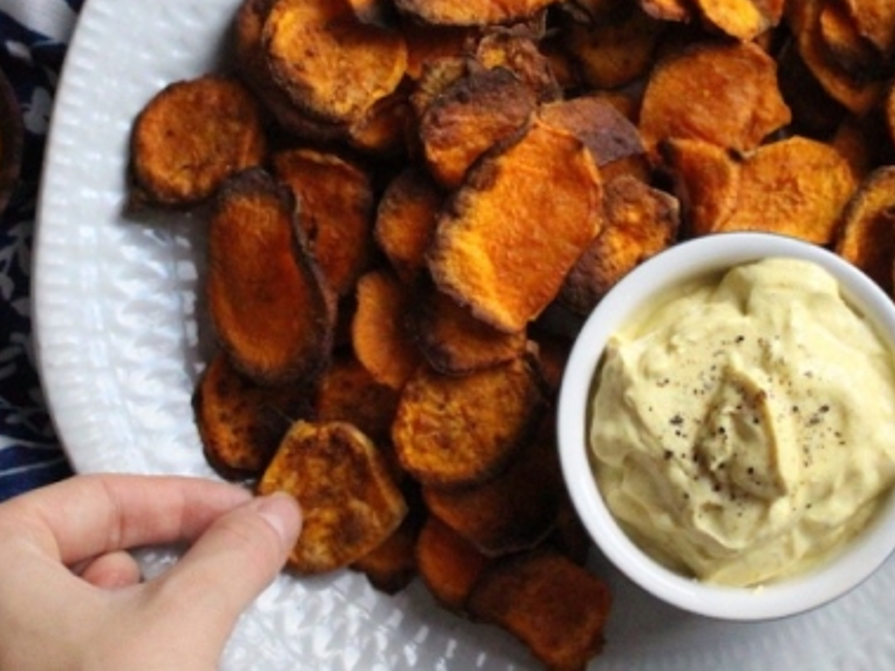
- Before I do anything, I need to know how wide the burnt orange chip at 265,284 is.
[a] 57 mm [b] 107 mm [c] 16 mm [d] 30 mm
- [d] 30 mm
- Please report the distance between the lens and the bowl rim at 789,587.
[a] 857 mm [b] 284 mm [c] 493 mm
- [c] 493 mm
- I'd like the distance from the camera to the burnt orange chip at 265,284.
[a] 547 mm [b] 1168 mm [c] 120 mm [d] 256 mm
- [a] 547 mm
